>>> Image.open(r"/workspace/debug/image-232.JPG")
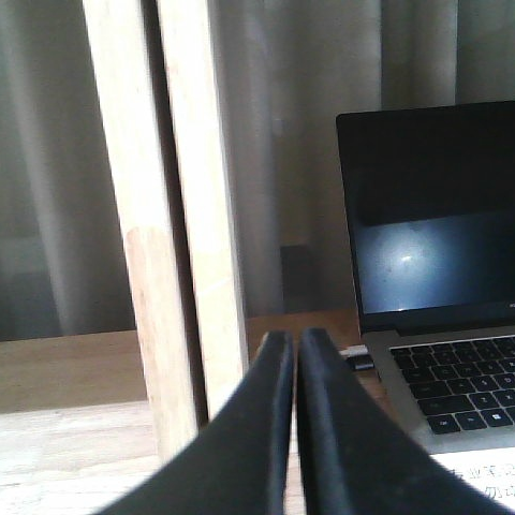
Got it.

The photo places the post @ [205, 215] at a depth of 21.7 cm.
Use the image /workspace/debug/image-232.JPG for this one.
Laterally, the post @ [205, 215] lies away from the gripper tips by 3.5 cm left.
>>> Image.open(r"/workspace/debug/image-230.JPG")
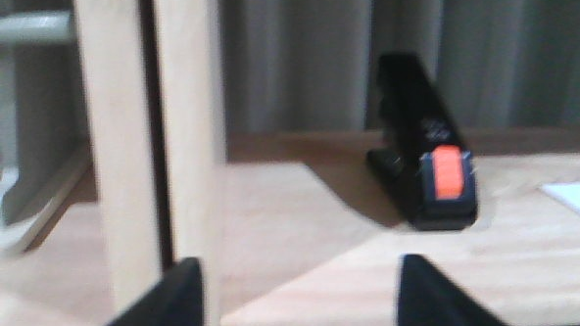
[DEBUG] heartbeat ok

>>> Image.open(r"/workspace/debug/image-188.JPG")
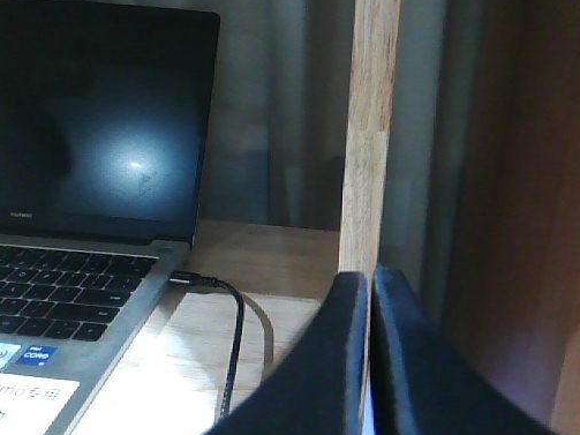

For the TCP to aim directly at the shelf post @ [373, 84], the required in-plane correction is 0.5 cm right and 1.9 cm up.
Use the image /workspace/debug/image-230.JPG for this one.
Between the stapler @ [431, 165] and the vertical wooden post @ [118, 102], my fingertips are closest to the vertical wooden post.
